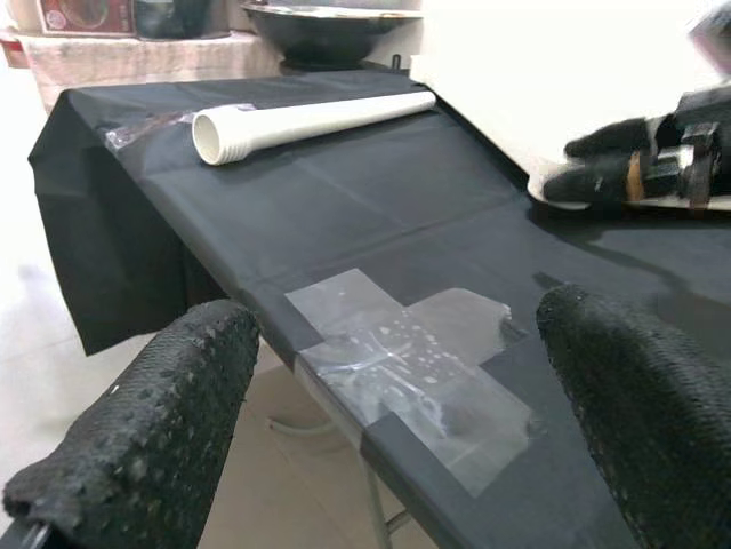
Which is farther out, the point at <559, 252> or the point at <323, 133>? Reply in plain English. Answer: The point at <323, 133>.
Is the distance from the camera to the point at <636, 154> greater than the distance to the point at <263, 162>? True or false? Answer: False.
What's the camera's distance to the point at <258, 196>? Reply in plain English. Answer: Approximately 0.384 meters.
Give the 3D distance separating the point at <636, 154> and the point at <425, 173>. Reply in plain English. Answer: Best guess: 0.188 meters.
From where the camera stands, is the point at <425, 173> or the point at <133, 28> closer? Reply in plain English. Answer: The point at <425, 173>.
